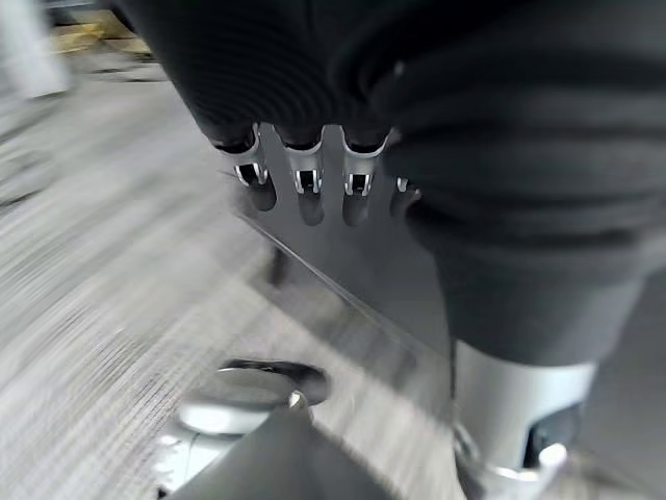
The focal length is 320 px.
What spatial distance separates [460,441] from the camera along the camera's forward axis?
4.25 inches

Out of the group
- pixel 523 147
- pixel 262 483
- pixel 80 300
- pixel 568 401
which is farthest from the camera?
pixel 80 300

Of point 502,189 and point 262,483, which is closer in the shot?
point 502,189

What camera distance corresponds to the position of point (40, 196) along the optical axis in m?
0.687

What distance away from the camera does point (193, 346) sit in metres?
0.601

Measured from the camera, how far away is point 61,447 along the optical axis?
1.669 feet

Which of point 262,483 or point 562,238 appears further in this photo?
point 262,483

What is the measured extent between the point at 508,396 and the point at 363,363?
1.882 feet

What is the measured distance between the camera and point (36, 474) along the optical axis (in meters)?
0.489

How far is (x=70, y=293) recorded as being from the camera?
605 mm

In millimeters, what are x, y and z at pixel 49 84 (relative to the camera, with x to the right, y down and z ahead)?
(-757, -479, 834)

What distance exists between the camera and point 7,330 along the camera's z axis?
0.561 m

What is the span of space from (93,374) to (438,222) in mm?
686

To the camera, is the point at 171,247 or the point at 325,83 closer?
the point at 325,83

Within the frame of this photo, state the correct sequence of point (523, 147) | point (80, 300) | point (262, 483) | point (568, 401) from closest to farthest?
point (523, 147) → point (568, 401) → point (262, 483) → point (80, 300)

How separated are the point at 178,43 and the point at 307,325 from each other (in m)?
0.606

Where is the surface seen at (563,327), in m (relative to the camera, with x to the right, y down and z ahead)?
(0.049, 0.013, 0.071)

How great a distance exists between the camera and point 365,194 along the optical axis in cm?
19.5

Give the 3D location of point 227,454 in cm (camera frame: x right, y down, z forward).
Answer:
(-6.7, 11.0, 19.2)

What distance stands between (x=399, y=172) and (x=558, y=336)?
51 mm

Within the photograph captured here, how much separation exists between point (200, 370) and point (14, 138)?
742 mm

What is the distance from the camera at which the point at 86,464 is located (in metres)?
0.506

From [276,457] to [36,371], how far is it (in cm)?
59.2
